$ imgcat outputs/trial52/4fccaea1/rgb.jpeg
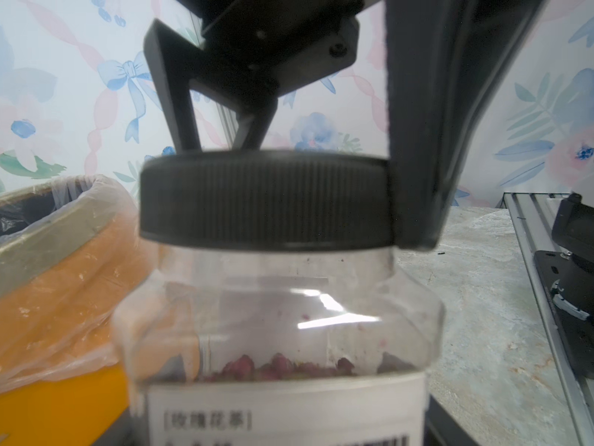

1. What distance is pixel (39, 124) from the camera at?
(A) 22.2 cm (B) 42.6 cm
B
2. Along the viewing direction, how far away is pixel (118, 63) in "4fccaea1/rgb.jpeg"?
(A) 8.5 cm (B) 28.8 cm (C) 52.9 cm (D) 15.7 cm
C
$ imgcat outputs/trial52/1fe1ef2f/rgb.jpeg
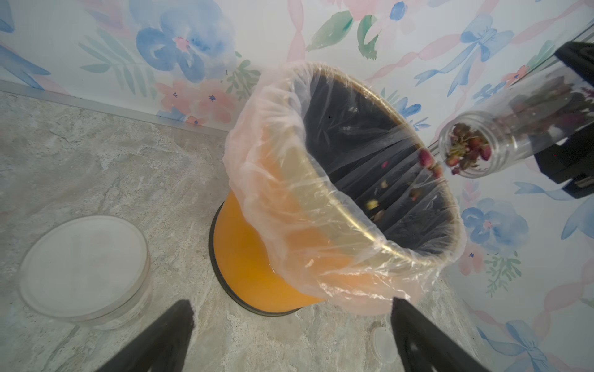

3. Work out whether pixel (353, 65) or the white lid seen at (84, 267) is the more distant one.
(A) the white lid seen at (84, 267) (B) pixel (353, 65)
B
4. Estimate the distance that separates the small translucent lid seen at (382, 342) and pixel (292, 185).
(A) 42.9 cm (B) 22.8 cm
A
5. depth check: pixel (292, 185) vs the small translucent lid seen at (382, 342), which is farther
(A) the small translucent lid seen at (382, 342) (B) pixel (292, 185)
A
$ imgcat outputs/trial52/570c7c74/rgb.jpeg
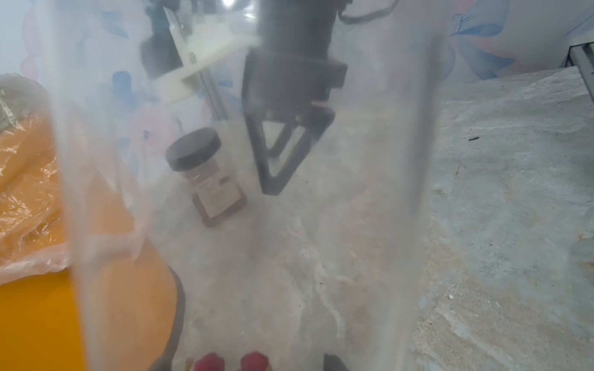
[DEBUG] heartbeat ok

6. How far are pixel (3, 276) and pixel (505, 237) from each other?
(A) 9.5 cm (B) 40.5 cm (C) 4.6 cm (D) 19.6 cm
B
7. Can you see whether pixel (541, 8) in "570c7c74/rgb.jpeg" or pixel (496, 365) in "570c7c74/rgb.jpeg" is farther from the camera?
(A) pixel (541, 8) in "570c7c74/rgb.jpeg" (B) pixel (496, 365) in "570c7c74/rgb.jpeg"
A
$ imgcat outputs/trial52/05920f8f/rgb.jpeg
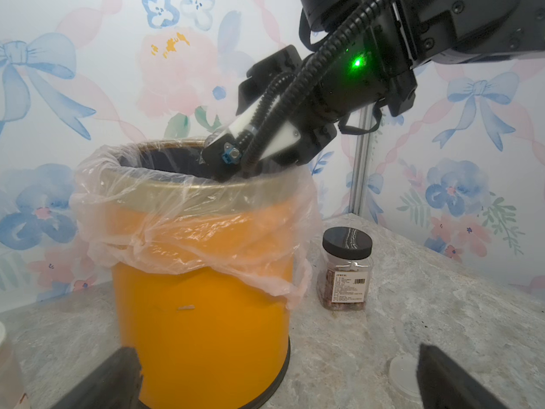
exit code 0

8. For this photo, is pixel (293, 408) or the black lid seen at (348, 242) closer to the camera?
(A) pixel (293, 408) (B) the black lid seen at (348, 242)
A
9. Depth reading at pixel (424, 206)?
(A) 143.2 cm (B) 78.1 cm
B
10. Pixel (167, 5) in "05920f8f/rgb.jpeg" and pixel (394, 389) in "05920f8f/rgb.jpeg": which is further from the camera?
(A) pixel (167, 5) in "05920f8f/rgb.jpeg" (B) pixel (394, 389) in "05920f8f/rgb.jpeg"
A
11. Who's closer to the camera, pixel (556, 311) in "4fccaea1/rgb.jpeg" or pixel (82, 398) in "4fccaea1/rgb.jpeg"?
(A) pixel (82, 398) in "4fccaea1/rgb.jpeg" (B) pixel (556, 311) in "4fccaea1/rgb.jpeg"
A
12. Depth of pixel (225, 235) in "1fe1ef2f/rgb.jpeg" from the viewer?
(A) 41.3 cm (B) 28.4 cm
B
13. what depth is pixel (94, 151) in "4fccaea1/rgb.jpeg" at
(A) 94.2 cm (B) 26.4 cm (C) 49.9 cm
C
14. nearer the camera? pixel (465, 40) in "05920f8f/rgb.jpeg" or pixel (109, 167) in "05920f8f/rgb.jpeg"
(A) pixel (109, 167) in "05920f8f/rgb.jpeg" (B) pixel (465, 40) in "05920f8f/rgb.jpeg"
B
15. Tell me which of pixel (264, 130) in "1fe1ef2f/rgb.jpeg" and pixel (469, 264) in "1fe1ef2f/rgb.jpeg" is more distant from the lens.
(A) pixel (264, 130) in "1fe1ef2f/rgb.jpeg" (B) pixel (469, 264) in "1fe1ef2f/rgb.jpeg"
B
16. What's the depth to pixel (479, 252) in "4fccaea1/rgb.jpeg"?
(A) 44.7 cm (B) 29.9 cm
A
